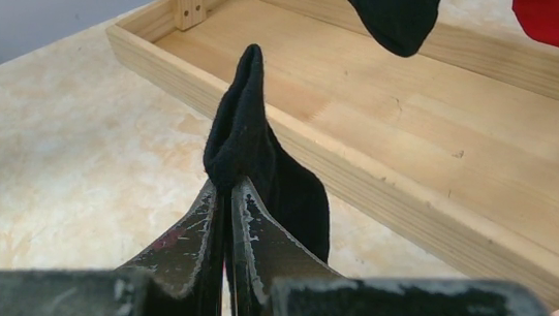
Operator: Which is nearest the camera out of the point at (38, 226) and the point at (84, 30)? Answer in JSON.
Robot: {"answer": "point at (38, 226)"}
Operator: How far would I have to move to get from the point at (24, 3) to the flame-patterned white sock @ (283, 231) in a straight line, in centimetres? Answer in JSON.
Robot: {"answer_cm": null}
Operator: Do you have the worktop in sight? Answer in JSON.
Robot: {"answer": true}
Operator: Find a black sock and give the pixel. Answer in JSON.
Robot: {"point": [258, 162]}
